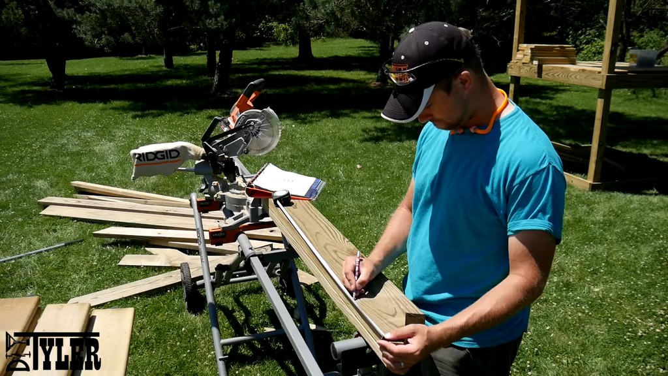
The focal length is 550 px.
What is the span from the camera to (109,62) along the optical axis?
2448 cm

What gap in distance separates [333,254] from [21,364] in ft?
5.25

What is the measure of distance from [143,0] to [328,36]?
14.5 feet

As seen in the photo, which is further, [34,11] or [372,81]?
[372,81]

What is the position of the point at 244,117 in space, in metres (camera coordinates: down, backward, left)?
(-0.46, -3.65, 0.59)

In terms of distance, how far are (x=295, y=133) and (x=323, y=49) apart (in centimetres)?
1996

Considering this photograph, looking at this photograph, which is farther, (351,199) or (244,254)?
(351,199)

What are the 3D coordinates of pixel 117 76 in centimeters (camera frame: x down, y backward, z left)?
(-391, -1938, 759)

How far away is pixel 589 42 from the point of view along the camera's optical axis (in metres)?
17.7

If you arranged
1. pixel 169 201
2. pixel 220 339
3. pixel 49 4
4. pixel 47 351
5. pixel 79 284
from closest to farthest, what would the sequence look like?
pixel 47 351, pixel 220 339, pixel 79 284, pixel 169 201, pixel 49 4

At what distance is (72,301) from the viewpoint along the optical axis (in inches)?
176

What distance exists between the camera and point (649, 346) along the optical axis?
3.80 metres

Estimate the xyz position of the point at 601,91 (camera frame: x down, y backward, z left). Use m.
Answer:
(-1.17, -6.76, -3.27)

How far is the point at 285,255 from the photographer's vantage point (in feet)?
10.8

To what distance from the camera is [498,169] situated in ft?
5.41

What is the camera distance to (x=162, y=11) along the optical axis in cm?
1212

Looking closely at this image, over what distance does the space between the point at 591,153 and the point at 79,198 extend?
6388 millimetres

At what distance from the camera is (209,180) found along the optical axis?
3.79 meters

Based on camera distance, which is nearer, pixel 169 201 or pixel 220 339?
pixel 220 339

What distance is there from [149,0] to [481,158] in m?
11.7

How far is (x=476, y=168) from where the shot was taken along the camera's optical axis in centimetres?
171

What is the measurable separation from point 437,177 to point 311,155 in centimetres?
692

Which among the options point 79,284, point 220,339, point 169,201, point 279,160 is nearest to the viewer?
point 220,339
